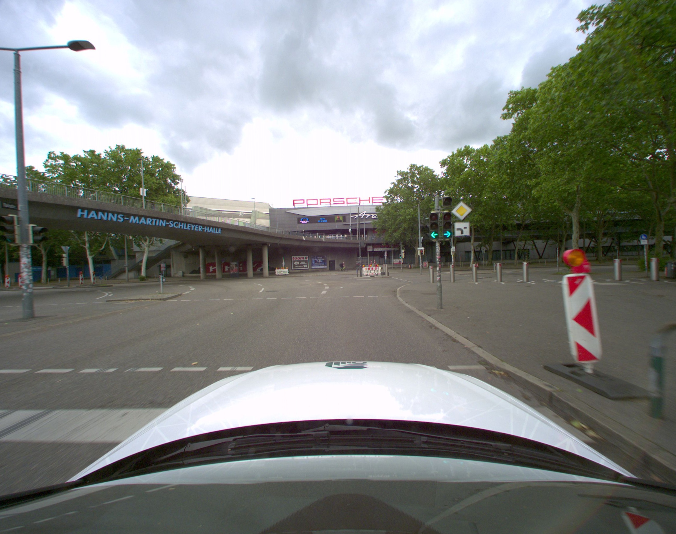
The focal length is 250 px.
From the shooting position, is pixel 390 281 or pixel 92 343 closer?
pixel 92 343

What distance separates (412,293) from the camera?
12290 mm

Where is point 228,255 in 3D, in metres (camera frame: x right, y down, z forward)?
(-21.97, -1.89, 48.75)

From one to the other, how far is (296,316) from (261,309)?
2075 mm

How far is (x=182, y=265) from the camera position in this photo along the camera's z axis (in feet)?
160

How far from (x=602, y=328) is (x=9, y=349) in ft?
38.5

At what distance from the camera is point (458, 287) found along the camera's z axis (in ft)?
45.7

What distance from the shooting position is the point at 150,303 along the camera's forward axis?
11.3 meters

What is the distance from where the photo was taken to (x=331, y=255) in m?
54.4

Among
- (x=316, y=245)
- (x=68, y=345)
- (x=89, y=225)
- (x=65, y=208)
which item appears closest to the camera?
(x=68, y=345)

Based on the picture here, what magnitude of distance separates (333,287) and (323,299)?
622cm

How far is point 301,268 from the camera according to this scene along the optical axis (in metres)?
50.2

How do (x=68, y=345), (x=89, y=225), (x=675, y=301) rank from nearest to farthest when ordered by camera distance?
(x=68, y=345) < (x=675, y=301) < (x=89, y=225)

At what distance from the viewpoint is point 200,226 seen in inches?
1048

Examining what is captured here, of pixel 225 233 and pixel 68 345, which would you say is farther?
pixel 225 233

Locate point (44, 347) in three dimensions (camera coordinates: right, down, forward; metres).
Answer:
(-6.02, 1.63, 5.10)

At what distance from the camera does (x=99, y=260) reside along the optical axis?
176 feet

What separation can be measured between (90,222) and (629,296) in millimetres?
30824

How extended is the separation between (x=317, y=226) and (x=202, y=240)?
1334 inches

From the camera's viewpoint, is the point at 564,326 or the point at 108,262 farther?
the point at 108,262

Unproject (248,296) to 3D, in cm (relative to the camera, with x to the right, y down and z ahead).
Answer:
(-486, 158, 1302)

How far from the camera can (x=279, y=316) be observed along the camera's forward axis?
7.64 metres

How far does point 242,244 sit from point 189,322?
114 ft
